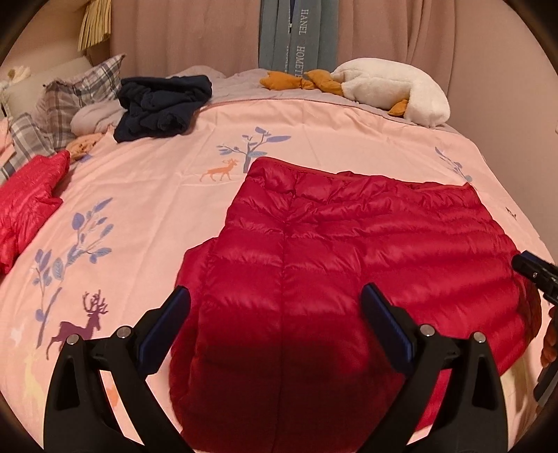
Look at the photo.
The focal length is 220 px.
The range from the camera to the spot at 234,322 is 11.3 centimetres.
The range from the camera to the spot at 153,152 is 42.5 centimetres.
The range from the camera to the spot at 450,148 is 53.8 centimetres.
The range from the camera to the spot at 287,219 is 18.6 centimetres.
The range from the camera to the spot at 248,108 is 52.1 centimetres.
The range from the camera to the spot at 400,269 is 13.0 centimetres.
